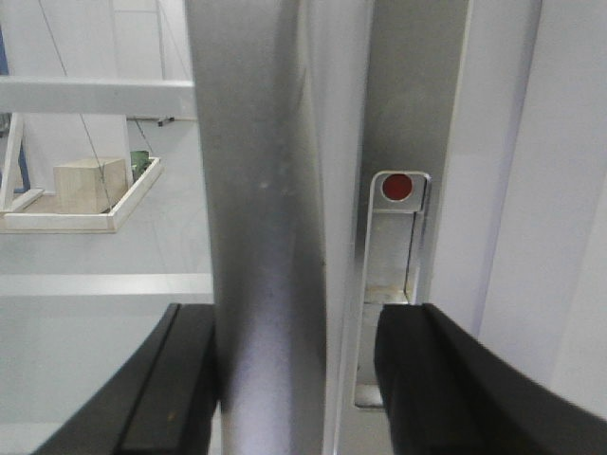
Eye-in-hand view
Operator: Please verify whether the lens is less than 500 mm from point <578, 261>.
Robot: Yes
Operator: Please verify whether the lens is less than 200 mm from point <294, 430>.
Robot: Yes
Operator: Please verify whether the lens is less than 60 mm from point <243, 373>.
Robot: No
